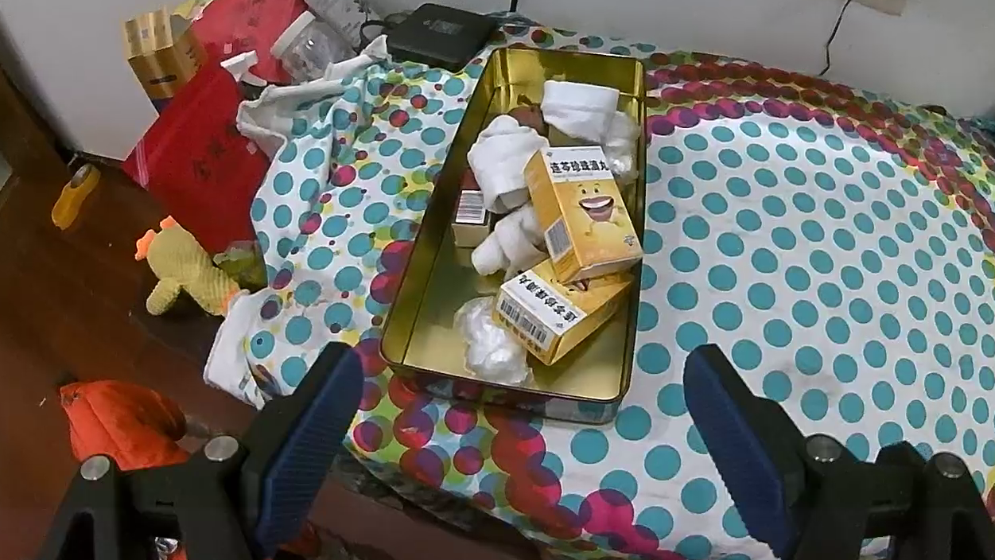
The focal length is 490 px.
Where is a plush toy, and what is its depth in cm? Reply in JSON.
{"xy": [184, 274], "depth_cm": 50.1}
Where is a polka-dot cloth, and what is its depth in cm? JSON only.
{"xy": [807, 235], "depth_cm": 38.2}
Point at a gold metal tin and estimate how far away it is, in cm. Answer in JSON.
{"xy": [417, 274], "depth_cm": 34.6}
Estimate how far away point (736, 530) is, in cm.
24.4
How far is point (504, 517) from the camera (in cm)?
27.5
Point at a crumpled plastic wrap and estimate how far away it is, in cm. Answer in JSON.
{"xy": [491, 341], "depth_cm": 30.2}
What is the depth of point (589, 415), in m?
0.281
